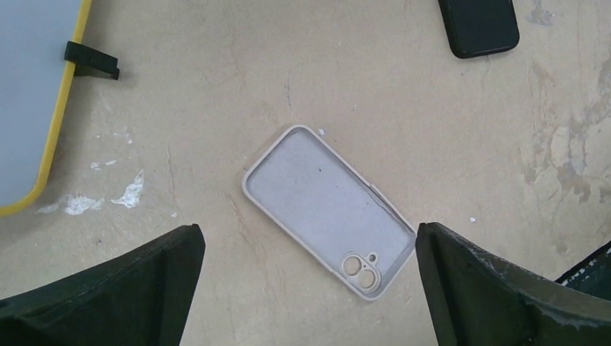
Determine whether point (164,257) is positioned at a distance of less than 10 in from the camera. Yes.
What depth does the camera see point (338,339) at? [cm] I'd estimate 31.6 cm.
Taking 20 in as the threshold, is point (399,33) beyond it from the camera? No.
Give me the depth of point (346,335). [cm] 31.8 cm.
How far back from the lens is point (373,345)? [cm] I'd say 32.2 cm.
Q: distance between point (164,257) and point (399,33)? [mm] That's roughly 302 mm.
